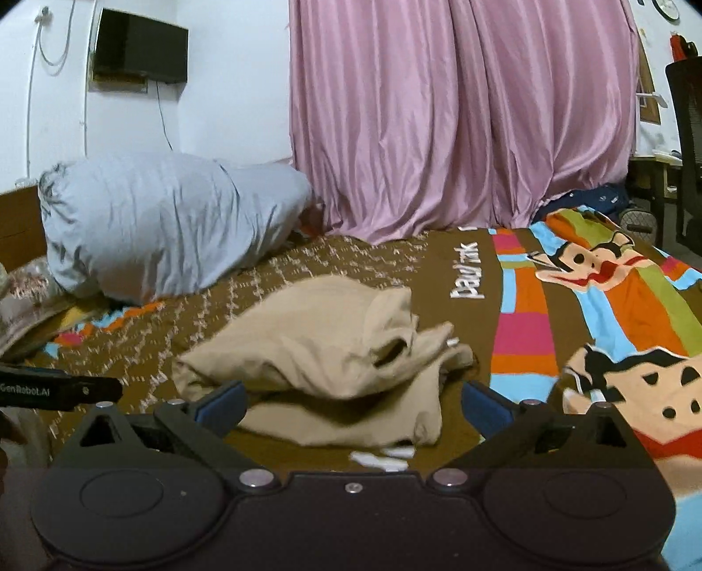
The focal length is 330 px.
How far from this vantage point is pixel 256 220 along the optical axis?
3.384 ft

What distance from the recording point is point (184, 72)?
1591 millimetres

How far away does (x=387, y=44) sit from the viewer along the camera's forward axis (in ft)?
3.665

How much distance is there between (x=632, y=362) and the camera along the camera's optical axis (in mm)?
293

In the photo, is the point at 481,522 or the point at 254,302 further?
the point at 254,302

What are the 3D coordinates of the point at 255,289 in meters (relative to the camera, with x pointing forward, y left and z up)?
(0.821, 0.244, -0.010)

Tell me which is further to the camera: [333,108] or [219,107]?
[219,107]

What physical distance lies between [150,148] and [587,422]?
2051 millimetres

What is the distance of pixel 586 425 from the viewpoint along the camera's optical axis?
6.4cm

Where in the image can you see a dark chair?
[686, 152]

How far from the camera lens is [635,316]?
1.279ft

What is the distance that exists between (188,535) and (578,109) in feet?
5.480

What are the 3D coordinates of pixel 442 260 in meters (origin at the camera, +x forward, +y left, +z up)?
(0.876, -0.249, 0.070)

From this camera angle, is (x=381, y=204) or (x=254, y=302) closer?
(x=254, y=302)

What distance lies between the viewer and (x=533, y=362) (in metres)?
0.369

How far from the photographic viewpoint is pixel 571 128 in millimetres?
1093

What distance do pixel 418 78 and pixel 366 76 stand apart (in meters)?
0.235

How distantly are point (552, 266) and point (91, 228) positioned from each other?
119.6 centimetres

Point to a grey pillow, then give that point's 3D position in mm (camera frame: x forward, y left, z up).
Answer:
[165,227], at (816, 519, 169)
